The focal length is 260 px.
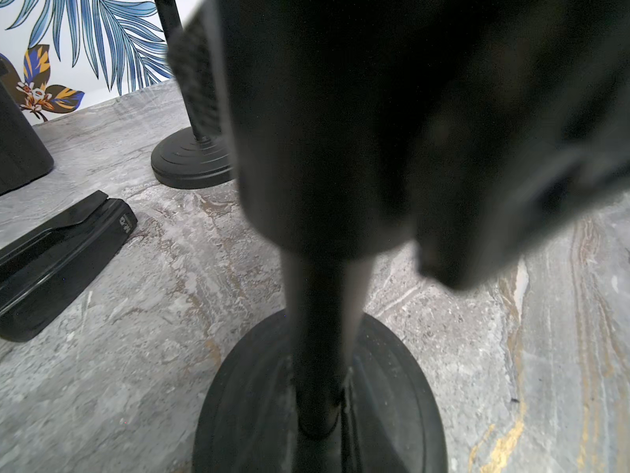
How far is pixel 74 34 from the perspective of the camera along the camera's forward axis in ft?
1.352

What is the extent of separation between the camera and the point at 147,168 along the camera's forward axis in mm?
298

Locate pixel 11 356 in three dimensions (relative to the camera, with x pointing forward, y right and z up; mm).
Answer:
(162, -176, -65)

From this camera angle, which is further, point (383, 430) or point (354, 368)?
point (354, 368)

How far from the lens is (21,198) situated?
26.8 centimetres

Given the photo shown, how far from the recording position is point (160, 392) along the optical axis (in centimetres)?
14.5

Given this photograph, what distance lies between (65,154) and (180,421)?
1.166 feet

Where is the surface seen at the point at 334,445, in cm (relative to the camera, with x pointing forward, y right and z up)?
(10.9, 0.8, -7.7)

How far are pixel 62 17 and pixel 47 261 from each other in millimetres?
445

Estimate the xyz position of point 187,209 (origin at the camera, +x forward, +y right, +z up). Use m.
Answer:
(0.244, -0.116, 0.024)

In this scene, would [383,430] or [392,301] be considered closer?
[383,430]

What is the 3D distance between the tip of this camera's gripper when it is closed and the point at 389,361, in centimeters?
5.6

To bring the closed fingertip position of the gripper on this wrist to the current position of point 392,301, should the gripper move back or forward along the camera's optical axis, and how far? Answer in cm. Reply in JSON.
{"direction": "forward", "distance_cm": 7.5}

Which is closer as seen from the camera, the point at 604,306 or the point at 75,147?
the point at 604,306

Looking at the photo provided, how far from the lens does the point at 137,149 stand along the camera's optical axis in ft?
1.075

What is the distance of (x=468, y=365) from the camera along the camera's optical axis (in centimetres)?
14.5

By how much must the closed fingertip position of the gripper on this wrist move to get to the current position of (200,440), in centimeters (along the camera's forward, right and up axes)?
(2.2, -5.2, -3.6)

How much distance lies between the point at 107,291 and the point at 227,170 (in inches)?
5.40

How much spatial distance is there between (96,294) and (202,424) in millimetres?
125

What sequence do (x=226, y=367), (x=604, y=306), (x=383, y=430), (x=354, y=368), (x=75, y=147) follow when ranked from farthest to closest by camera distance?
(x=75, y=147), (x=604, y=306), (x=226, y=367), (x=354, y=368), (x=383, y=430)

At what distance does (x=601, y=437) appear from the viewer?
0.398 feet

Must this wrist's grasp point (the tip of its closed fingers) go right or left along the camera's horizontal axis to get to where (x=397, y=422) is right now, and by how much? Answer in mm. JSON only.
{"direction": "right", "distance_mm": 34}

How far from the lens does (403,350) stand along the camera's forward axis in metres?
0.145

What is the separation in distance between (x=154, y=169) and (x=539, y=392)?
34.2 centimetres

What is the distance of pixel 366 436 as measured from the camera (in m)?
0.063

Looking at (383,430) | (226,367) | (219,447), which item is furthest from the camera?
(226,367)

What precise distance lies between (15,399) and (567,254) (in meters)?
0.350
